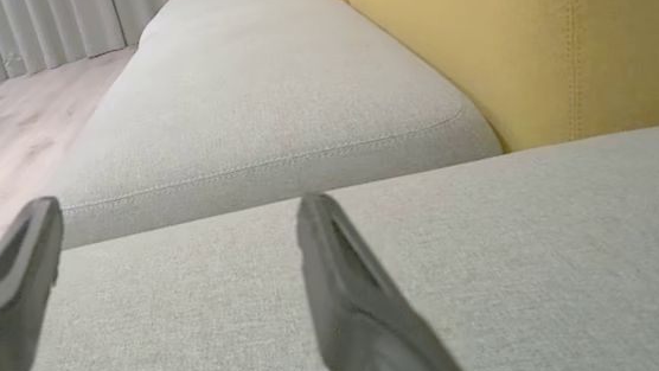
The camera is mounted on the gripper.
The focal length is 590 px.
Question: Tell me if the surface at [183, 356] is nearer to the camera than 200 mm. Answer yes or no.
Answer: no

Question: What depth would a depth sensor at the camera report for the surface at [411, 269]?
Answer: It's about 364 mm away.

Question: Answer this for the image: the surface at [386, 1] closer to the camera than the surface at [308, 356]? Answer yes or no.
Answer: no

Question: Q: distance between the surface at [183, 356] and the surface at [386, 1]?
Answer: It's about 986 mm.

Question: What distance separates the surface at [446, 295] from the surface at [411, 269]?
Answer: roughly 31 mm

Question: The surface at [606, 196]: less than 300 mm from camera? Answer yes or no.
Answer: no

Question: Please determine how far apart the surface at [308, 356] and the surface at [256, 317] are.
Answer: Just about 45 mm.

